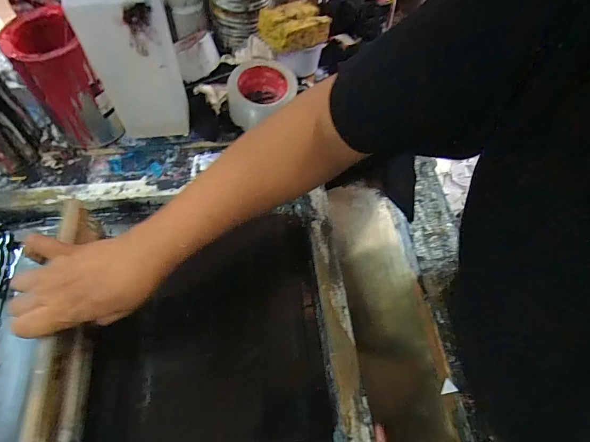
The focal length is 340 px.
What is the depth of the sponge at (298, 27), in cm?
52.9
